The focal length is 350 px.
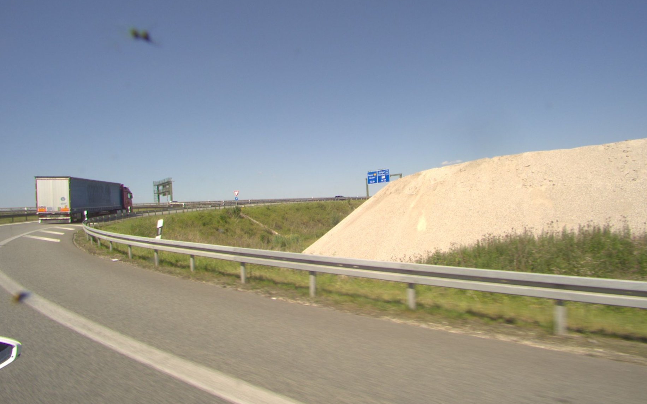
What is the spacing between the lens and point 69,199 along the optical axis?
30221 mm

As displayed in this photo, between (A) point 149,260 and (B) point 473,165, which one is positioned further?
(B) point 473,165

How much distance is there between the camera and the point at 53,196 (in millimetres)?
30182

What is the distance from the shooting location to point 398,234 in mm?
30799

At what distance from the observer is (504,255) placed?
565 inches

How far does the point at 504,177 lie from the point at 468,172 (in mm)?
3592

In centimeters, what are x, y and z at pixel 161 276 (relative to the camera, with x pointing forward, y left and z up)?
(852, 395, -176)

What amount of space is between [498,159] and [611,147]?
8514 millimetres

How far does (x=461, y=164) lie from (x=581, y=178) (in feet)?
35.3

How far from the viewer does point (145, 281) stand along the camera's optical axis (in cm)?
794

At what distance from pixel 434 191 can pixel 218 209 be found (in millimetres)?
40387

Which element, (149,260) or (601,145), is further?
(601,145)

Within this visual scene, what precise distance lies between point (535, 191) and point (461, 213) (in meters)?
5.88

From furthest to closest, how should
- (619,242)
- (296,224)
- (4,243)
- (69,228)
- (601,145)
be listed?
(296,224)
(601,145)
(69,228)
(4,243)
(619,242)

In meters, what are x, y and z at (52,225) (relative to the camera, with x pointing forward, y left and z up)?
(27.79, 21.46, -1.83)

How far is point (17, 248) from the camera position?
14143 millimetres

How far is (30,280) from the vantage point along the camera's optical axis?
315 inches

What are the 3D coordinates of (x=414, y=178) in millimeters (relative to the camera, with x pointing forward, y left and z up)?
(38590, -10111, 2570)

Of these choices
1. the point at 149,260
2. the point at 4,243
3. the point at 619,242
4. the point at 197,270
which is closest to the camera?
the point at 197,270

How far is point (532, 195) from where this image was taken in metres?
27.4

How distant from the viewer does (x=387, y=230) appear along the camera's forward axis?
32.1 m

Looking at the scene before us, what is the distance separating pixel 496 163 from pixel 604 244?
22.5 meters

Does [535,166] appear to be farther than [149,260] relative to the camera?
Yes
